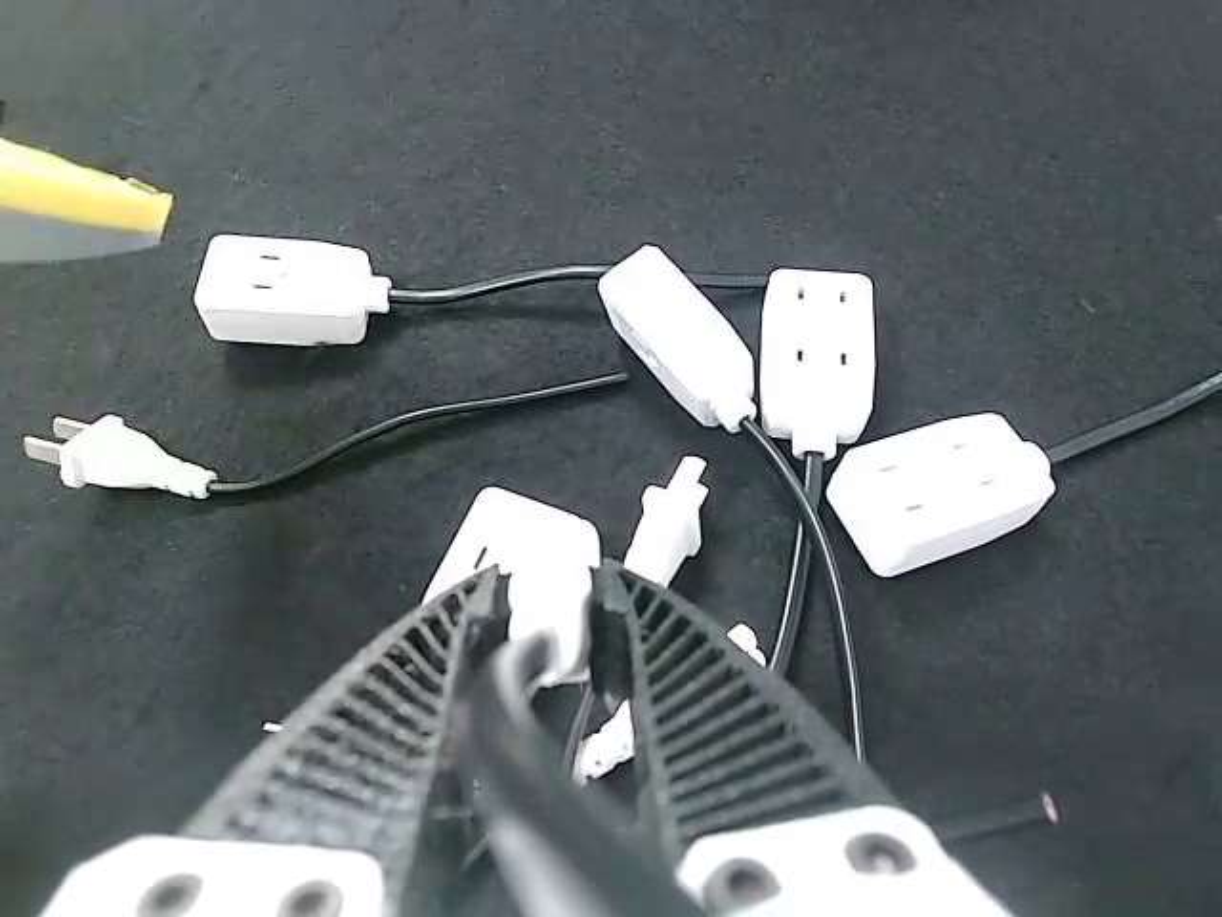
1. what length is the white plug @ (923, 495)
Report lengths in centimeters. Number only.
5.1
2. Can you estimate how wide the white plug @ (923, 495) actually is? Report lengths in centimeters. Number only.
3.1
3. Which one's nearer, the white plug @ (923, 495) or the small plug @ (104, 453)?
white plug
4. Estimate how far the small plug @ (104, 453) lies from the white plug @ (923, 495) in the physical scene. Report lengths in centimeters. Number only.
21.9
